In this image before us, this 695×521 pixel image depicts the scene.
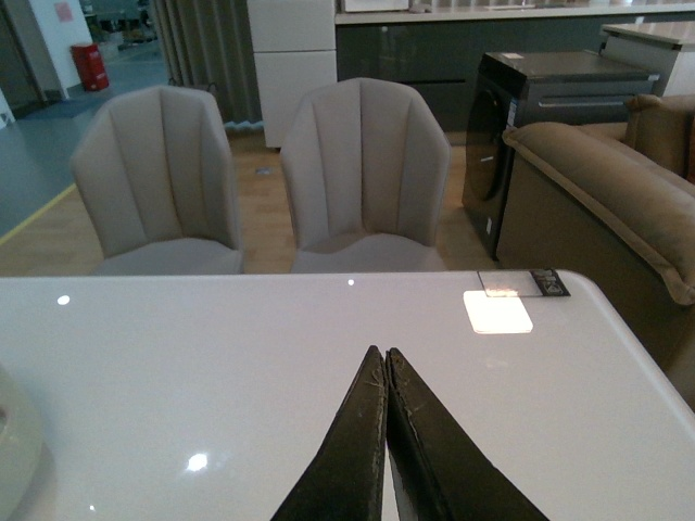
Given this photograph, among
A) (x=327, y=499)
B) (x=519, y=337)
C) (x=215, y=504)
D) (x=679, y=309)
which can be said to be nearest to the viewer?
(x=327, y=499)

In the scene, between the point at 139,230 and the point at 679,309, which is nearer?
the point at 679,309

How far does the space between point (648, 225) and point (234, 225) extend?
1089 mm

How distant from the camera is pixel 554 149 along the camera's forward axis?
1.438 meters

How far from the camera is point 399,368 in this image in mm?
90

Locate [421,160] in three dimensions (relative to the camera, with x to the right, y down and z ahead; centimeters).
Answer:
(19.6, -27.9, 114.3)

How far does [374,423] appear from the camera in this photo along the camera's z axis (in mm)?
74

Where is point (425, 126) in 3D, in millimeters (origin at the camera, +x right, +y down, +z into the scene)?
(199, -359, 1110)

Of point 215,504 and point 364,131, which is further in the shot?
point 364,131

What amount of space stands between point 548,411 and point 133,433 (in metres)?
0.486

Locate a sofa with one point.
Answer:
[608,185]

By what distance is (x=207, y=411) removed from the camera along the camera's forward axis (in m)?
0.514

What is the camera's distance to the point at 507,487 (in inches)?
2.45

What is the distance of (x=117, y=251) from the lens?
4.329ft

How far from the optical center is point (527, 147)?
5.230ft

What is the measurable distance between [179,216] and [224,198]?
0.612ft

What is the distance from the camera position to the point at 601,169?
1221 millimetres

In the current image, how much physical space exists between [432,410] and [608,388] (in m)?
0.578
